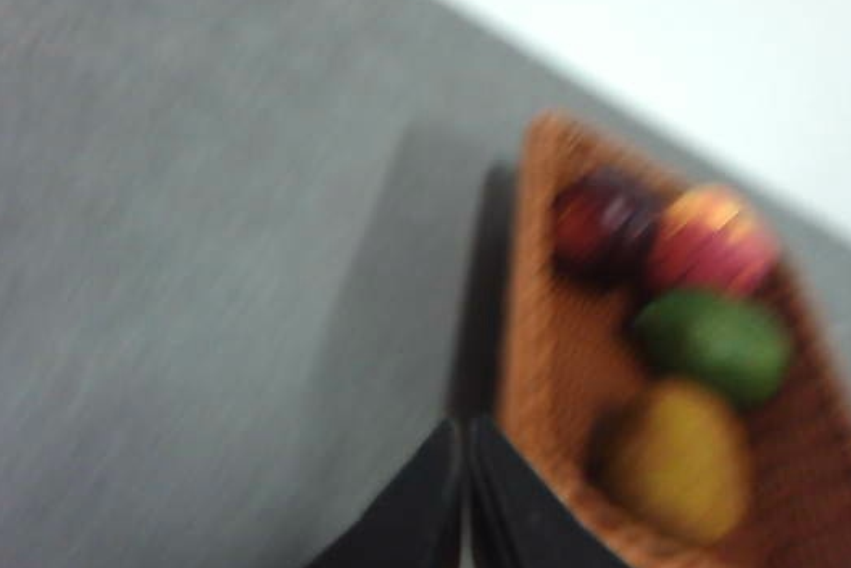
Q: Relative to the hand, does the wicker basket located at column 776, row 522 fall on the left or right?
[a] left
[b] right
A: [b]
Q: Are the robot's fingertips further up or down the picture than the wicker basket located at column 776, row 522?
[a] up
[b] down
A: [a]
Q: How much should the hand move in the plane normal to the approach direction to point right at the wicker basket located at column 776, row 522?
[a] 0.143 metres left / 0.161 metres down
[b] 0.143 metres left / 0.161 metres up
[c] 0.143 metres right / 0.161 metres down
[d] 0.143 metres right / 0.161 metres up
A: [c]
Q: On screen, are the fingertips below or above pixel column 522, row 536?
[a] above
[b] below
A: [a]
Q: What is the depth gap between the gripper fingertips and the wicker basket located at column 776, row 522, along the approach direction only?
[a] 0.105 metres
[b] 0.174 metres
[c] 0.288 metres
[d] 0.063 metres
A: [b]
